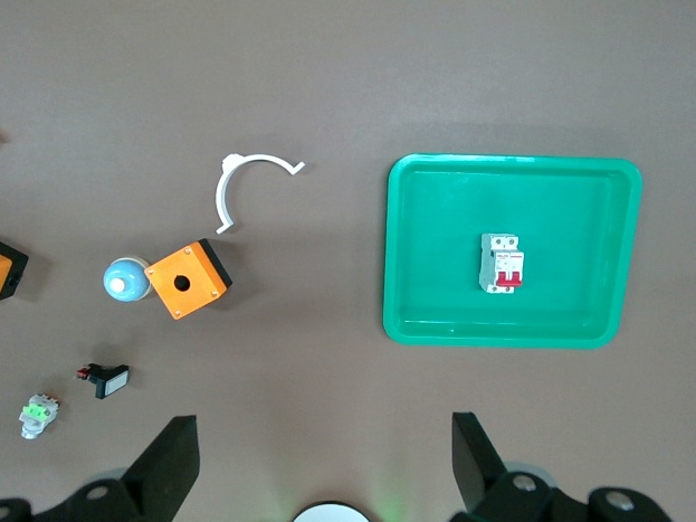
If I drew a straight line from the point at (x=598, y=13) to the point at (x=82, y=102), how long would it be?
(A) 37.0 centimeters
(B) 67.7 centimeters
B
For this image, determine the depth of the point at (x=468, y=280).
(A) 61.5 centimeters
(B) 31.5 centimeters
A
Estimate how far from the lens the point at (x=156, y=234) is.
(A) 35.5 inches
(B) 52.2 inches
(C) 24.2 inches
C
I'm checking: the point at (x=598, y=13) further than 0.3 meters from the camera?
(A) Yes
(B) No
A
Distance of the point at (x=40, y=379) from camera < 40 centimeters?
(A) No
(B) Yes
A
